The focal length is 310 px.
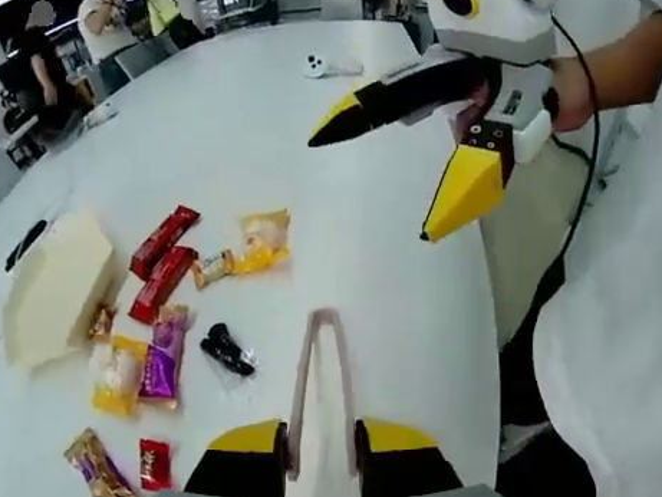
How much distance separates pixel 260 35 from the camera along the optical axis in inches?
46.11

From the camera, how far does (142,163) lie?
0.43m

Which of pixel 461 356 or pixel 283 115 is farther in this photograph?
pixel 283 115

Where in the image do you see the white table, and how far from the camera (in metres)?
(322, 157), 0.380 metres

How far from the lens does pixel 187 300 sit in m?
0.25

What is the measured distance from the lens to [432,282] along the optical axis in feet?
0.82

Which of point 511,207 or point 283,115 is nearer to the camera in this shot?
point 283,115

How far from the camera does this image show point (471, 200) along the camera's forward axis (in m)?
0.12

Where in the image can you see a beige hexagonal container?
[56, 288]

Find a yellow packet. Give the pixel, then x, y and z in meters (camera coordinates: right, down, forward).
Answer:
(257, 240), at (-0.065, -0.008, 0.266)

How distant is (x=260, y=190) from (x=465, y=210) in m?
0.27

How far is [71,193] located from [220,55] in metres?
0.83

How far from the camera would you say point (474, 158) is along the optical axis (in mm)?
121

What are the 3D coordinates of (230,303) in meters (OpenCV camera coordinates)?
(-0.086, 0.047, 0.246)

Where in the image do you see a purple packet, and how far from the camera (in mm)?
[161, 356], 198 mm

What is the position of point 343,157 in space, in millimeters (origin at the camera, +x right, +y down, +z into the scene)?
(17, -117, 377)

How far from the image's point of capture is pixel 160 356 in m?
0.20

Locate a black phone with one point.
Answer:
(28, 240)

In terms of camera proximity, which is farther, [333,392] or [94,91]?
[94,91]

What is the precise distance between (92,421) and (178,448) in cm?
9.9

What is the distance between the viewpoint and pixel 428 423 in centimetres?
17.6

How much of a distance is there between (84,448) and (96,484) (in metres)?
0.04
